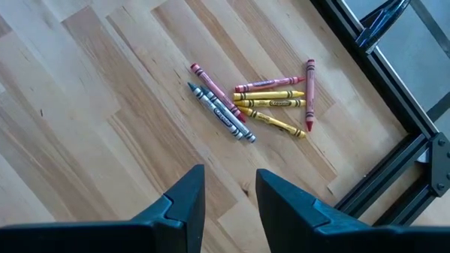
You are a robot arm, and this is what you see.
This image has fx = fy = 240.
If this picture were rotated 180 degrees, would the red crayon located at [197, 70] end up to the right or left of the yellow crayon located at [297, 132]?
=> right
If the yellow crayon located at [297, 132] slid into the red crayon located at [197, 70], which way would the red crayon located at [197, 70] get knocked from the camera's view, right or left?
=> left
